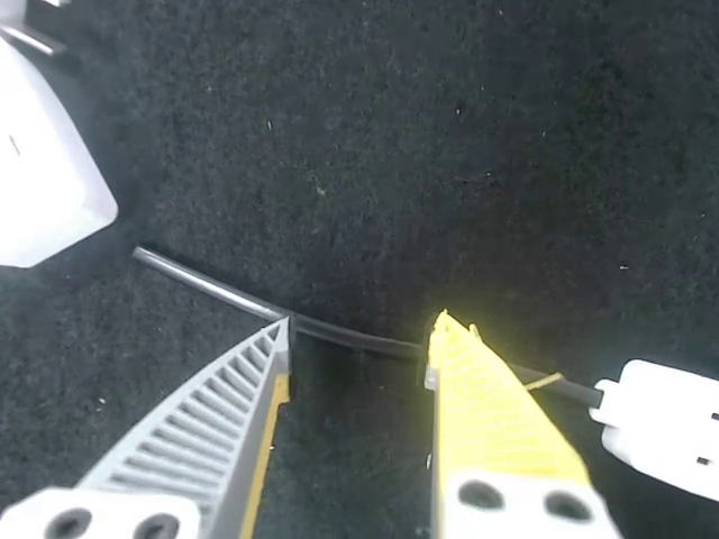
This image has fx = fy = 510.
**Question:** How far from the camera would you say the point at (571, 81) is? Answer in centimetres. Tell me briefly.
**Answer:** The depth is 15.1 centimetres.

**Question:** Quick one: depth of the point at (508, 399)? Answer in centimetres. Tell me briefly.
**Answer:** That's 9.9 centimetres.

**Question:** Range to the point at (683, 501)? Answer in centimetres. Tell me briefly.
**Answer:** Depth: 15.0 centimetres.

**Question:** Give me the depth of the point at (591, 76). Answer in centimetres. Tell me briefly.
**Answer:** Roughly 15.1 centimetres from the viewpoint.

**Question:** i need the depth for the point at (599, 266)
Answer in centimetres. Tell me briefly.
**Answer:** The point at (599, 266) sits about 15.0 centimetres away.

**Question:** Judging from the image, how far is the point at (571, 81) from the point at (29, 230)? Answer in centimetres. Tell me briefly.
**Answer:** I get 15.1 centimetres.

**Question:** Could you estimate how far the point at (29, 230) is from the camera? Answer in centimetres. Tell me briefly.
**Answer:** 12.2 centimetres.

